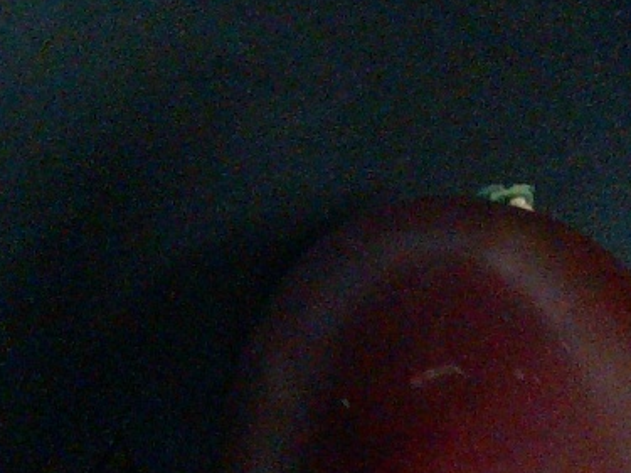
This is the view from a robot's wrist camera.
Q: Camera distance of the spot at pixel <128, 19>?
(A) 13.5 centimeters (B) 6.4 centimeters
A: (A) 13.5 centimeters
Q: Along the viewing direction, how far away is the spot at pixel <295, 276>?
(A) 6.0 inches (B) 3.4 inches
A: (B) 3.4 inches
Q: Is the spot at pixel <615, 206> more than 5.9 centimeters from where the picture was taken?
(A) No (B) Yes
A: (B) Yes
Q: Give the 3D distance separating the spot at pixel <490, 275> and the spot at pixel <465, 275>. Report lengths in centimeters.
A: 0.3 centimeters.
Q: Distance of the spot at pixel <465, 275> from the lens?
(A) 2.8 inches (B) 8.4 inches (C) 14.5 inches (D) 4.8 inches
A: (A) 2.8 inches
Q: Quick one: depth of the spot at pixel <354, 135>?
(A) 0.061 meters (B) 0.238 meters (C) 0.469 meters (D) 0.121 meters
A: (D) 0.121 meters
